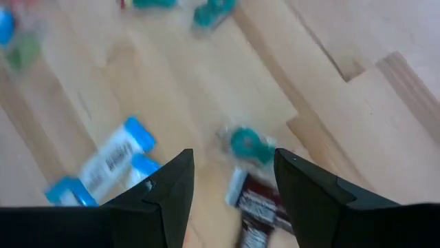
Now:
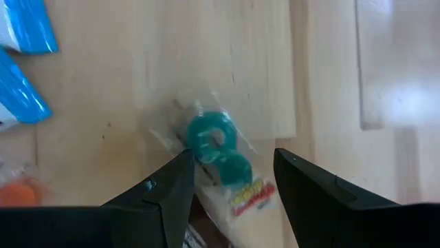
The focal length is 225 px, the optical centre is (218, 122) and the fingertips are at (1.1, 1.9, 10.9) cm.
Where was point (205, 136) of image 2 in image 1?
[240, 143]
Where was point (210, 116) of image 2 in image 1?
[237, 131]
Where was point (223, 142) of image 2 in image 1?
[252, 142]
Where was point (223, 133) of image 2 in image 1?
[249, 137]
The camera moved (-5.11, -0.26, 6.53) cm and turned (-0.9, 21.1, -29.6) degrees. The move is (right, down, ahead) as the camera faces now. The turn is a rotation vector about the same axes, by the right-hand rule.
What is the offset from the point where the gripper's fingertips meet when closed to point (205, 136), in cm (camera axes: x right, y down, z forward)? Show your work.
Same point in image 1: (240, 143)
Lens distortion: small
Corrected for the turn = (240, 143) rotated by (0.9, -21.1, 29.6) degrees = (146, 127)
Shift in x = 146 - 205 = -59 px
Pixels from centre = 146 - 218 = -72 px
Depth = (focal length * move right - pixels from centre * move ahead) / shift = (225 * (-5.11) - (-72) * 6.53) / (-59) = (-1149.75 - (-470.16)) / (-59) = -679.59 / (-59) = 11.5 cm
Right of the camera = (x - centre x) * depth / focal length = (205 - 218) * 11.5 / 225 = -0.7 cm
Down from the camera = (y - centre y) * depth / focal length = (136 - 122) * 11.5 / 225 = 0.7 cm
From the fingertips = (right, down, depth) - fingertips = (-0.7, 0.7, 11.5) - (1.1, 1.9, 10.9) = (-1.8, -1.2, 0.6) cm
Is that point where the fingertips would close? maybe
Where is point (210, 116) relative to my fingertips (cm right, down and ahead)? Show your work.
Same point in image 1: (237, 131)
Lens distortion: small
Corrected for the turn = (237, 131) rotated by (0.9, -21.1, 29.6) degrees = (150, 115)
Shift in x = 150 - 210 = -60 px
Pixels from centre = 150 - 218 = -68 px
Depth = (focal length * move right - pixels from centre * move ahead) / shift = (225 * (-5.11) - (-68) * 6.53) / (-60) = (-1149.75 - (-444.04)) / (-60) = -705.71 / (-60) = 11.8 cm
Right of the camera = (x - centre x) * depth / focal length = (210 - 218) * 11.8 / 225 = -0.4 cm
Down from the camera = (y - centre y) * depth / focal length = (116 - 122) * 11.8 / 225 = -0.3 cm
From the fingertips = (right, down, depth) - fingertips = (-0.4, -0.3, 11.8) - (1.1, 1.9, 10.9) = (-1.5, -2.2, 0.9) cm
Is that point where the fingertips would close? no
